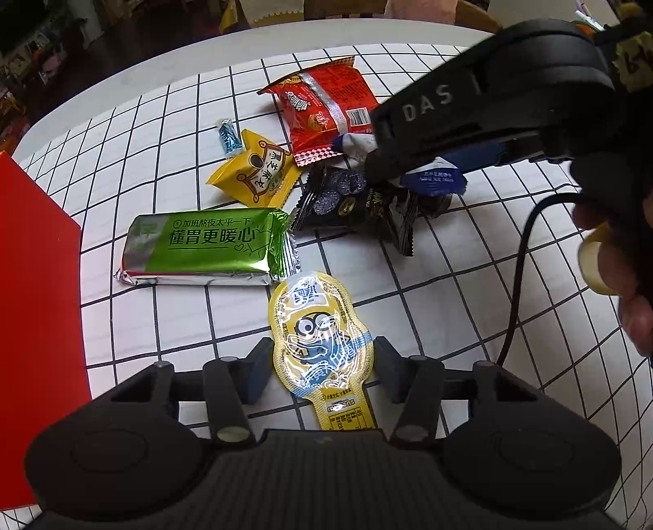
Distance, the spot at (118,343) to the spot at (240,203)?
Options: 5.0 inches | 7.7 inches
5.0 inches
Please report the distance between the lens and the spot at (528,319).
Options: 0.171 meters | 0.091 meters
0.171 meters
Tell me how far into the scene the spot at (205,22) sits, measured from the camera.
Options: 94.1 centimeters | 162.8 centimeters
162.8 centimeters
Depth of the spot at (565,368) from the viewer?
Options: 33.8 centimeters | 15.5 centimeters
15.5 centimeters
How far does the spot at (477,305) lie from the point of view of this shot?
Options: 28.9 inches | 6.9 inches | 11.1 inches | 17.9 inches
6.9 inches
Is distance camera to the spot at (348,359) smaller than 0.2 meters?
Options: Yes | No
Yes
